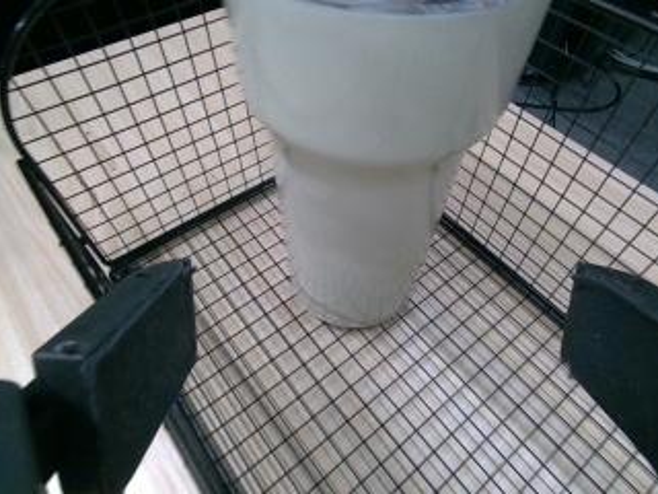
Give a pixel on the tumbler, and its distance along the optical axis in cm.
373,155, 13.3 cm

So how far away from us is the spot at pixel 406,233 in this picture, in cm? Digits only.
18.3

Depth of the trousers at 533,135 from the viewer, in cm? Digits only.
No trousers in this image.

